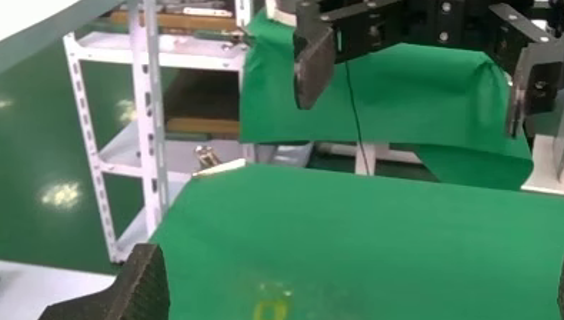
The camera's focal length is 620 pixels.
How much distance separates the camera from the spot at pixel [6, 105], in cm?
294.4 centimeters.
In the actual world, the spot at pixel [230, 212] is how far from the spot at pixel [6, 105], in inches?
99.0 inches.
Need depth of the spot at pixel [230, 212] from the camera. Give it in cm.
75.0 centimeters.
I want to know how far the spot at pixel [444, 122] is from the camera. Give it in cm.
142.9 centimeters.
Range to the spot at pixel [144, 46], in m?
0.664 meters.
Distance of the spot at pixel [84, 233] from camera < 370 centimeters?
Yes.
